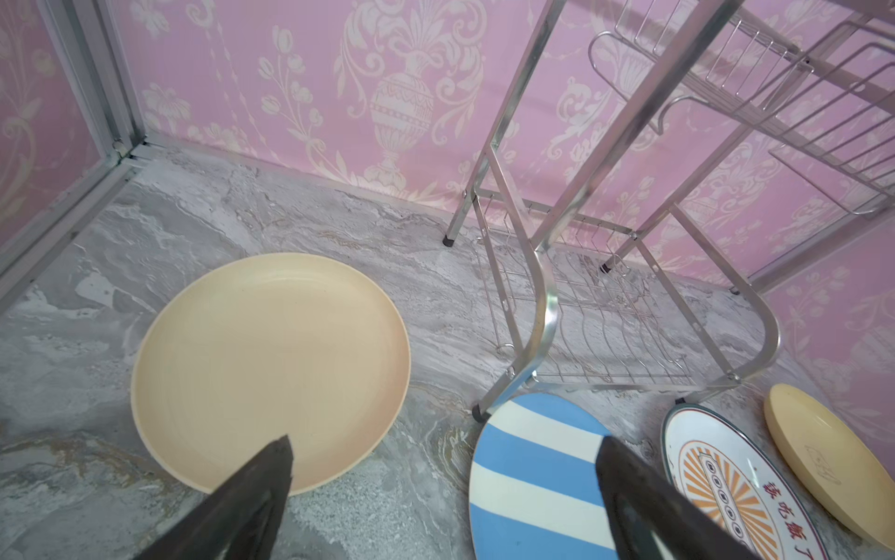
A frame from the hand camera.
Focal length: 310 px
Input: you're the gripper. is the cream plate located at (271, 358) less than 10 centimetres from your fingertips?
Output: no
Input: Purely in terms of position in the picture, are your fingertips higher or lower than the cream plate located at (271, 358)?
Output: lower
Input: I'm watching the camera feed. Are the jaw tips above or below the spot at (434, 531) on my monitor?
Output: above
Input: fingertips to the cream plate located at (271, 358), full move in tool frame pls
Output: 14.6 centimetres left, 9.3 centimetres down, 15.1 centimetres forward
